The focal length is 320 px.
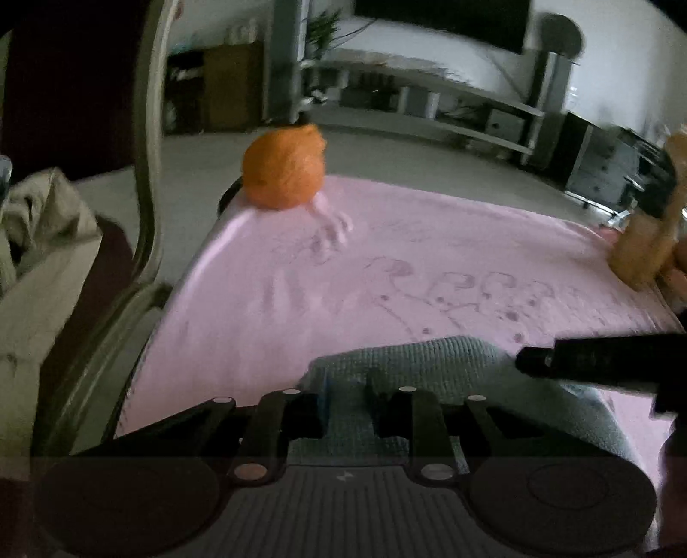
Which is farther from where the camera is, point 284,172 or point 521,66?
point 521,66

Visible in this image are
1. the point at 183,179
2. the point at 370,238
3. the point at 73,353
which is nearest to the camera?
the point at 73,353

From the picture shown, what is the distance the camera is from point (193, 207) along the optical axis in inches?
41.89

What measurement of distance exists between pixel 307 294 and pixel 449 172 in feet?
5.401

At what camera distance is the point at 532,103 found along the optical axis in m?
1.609

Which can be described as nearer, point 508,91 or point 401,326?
point 401,326

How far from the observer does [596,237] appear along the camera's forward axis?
325 mm

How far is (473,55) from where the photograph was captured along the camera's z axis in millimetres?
1520

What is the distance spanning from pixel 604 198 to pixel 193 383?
256.8 centimetres

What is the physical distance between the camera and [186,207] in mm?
1063

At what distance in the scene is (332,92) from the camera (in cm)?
174.0

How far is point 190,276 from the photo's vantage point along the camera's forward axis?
18.4 cm

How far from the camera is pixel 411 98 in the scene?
1638 mm

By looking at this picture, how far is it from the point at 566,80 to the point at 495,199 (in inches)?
48.22

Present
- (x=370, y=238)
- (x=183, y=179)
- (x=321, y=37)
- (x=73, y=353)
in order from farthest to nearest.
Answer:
(x=321, y=37)
(x=183, y=179)
(x=370, y=238)
(x=73, y=353)

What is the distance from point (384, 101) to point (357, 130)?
28.8 centimetres

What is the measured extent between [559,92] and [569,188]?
686 mm

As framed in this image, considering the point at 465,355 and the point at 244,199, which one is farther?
the point at 244,199

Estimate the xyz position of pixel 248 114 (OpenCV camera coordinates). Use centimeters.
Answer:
(-61.0, -117.4, 168.9)

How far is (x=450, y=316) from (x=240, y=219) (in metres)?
0.172

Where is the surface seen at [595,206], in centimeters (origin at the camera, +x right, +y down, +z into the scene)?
(175.1, -67.3, 166.5)

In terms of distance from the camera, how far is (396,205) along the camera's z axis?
0.929 ft

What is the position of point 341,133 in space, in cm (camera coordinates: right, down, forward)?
(-3.0, -107.4, 183.9)
